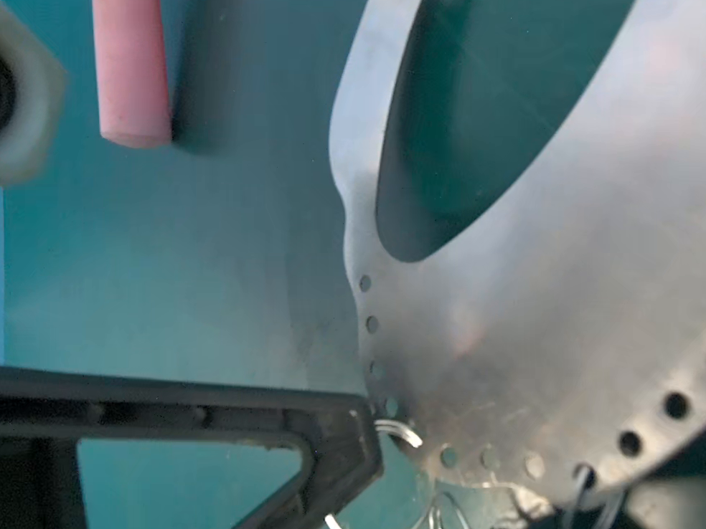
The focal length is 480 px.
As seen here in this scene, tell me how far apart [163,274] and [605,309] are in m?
0.218

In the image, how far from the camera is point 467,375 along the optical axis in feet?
0.360

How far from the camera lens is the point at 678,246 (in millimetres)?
71

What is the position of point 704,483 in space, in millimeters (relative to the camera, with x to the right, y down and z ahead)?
(63, 37, 74)

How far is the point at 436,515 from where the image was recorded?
0.408 feet

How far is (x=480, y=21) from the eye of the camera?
11.1 centimetres

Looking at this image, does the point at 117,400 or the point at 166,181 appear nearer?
the point at 117,400

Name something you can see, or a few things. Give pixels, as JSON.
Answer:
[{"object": "thin wire ring", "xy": [444, 526]}]

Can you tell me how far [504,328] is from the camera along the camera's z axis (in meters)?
0.101

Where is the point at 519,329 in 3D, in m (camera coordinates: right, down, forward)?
(0.036, 0.013, 0.098)

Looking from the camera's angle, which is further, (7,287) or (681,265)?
(7,287)

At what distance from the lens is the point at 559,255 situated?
9.0cm

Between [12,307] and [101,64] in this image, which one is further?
[12,307]

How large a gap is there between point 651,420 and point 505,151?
6.2 centimetres

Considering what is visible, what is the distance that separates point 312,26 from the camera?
16.2 cm

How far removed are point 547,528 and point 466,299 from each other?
51 mm

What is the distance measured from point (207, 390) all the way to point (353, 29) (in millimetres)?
102

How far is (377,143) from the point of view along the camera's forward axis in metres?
0.133
